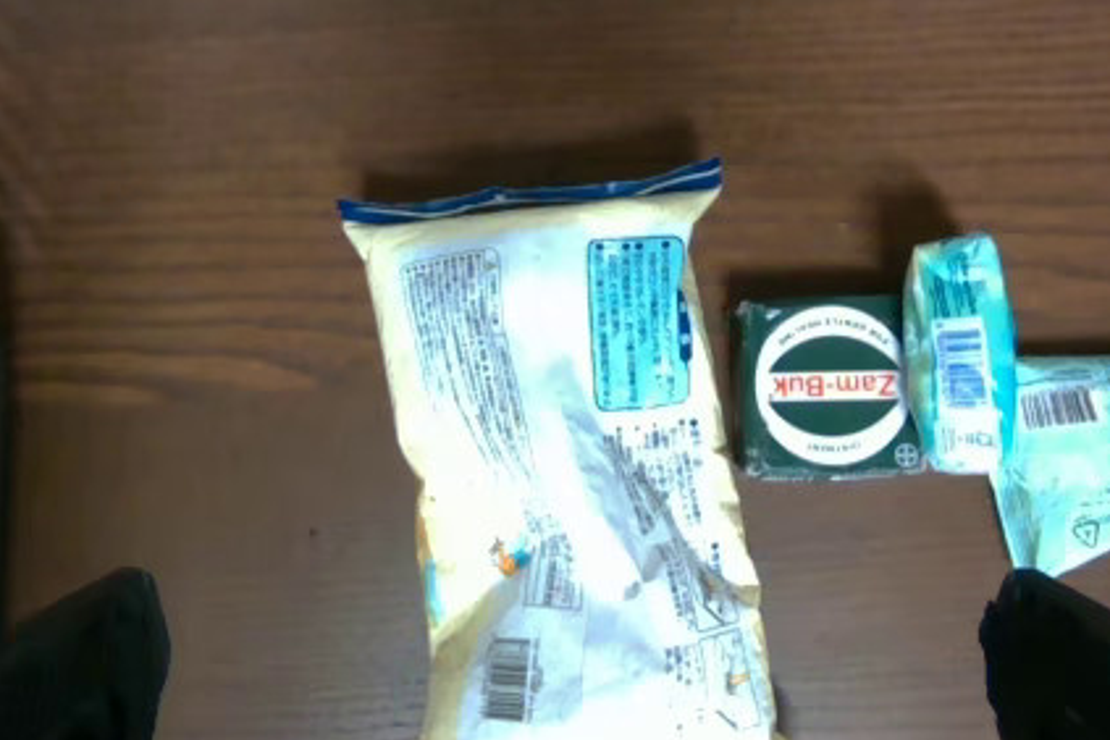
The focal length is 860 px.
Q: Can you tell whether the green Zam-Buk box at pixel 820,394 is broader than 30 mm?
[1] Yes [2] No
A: 1
